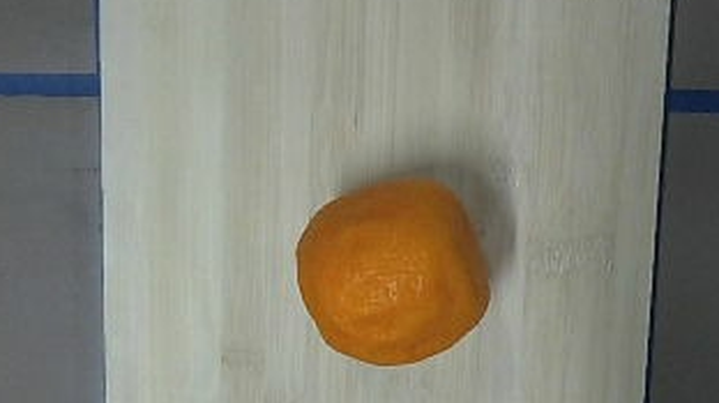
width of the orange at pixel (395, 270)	0.075 m
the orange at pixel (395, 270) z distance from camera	0.403 m
